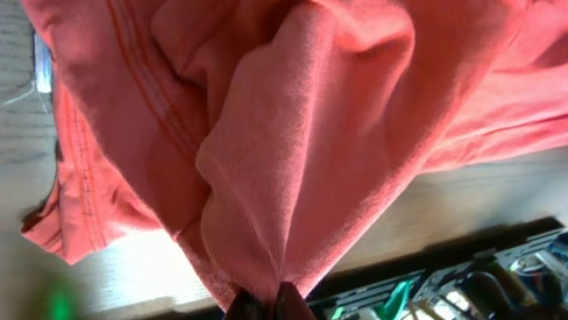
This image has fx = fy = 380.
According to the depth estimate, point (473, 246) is 0.523 meters from the camera.
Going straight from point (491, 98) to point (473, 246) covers 0.280 meters.
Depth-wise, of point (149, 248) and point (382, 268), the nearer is point (149, 248).
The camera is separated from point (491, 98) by 0.318 meters.
